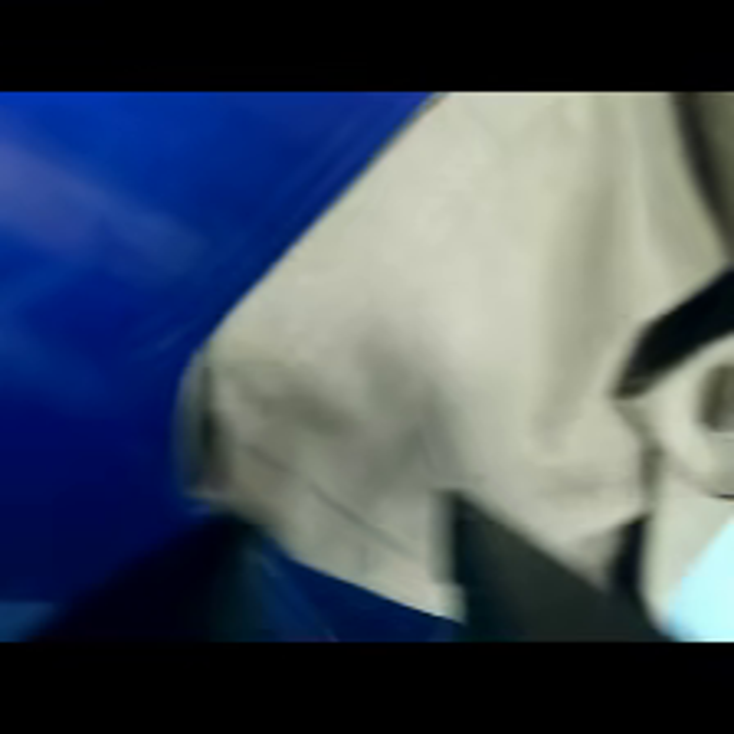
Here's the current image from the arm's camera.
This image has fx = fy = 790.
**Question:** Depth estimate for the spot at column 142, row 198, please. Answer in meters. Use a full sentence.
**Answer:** The distance between the lens and the spot at column 142, row 198 is 0.140 meters.

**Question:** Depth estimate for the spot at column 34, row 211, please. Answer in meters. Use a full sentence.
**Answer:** The distance between the lens and the spot at column 34, row 211 is 0.131 meters.

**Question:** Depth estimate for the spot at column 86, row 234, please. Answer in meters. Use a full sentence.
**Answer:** The distance between the lens and the spot at column 86, row 234 is 0.137 meters.

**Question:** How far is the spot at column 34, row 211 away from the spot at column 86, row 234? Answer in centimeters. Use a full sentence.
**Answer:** The direct distance between the spot at column 34, row 211 and the spot at column 86, row 234 works out to 0.9 centimeters.

